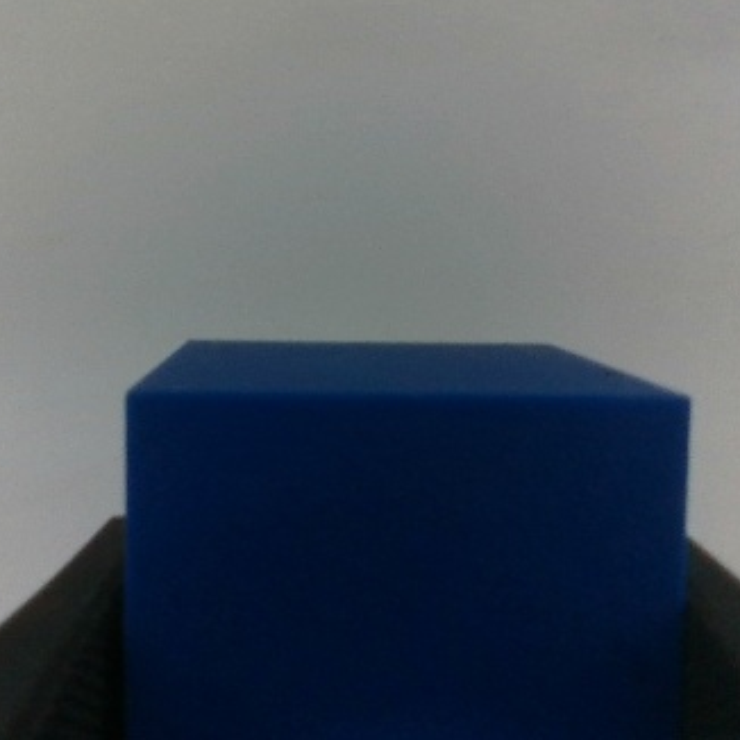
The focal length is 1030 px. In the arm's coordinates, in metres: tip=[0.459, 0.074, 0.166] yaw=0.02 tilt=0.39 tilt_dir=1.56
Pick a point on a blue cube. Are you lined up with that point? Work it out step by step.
Blue cube: pixel (409, 536)
Going straight down, the gripper lands at: (384, 602)
Gap right in the picture ≈ 0.003 m
Gap up in the picture ≈ 0.008 m
Picture right, in the arm's axes = (cos(yaw), sin(yaw)) = (cos(0.02), sin(0.02)) = (1.000, 0.020)
Picture up, in the arm's axes = (-sin(yaw), cos(yaw)) = (-0.020, 1.000)
Move = gap right × picture right + gap up × picture up = 0.003 × (1.000, 0.020) + 0.008 × (-0.020, 1.000) = (0.003, 0.008) m
Goal = tip + move = (0.459, 0.074) + (0.003, 0.008) = (0.462, 0.082) m
Distance to move = √(0.003² + 0.008²) = 0.009 m
Lined up (within 0.02 m)? 0.009 < 0.02, so yes
